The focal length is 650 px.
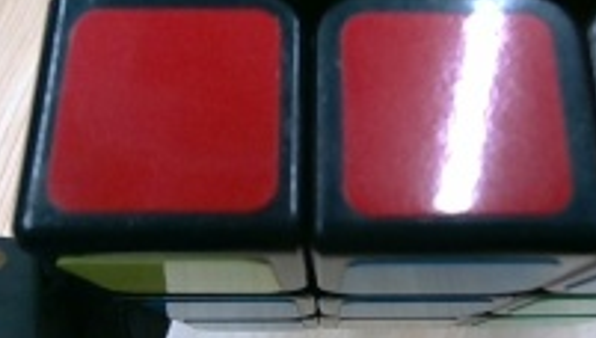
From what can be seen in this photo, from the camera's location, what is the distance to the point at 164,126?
0.058m

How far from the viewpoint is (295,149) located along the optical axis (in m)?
0.057

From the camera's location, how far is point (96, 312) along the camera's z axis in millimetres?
84

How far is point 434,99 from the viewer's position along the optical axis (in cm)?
5.6

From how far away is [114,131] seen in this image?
0.193 ft

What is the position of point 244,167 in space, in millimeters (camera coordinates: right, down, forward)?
(-5, 0, 57)

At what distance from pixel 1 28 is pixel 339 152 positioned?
0.809 ft

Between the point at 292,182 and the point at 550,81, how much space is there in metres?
0.025

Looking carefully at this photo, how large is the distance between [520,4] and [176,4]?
0.032m

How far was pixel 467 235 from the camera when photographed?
2.14 inches

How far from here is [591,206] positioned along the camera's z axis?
0.176 ft

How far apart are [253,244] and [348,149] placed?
0.012 meters

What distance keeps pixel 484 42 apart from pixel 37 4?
0.816 feet

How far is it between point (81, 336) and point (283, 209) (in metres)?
0.043

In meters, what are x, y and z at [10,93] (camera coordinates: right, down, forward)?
(-0.106, -0.028, 0.244)

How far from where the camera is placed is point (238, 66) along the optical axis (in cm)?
5.9

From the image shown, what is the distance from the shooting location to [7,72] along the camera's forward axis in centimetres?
24.9

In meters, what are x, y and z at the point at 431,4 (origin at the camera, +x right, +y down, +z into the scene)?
(0.012, -0.015, 0.059)
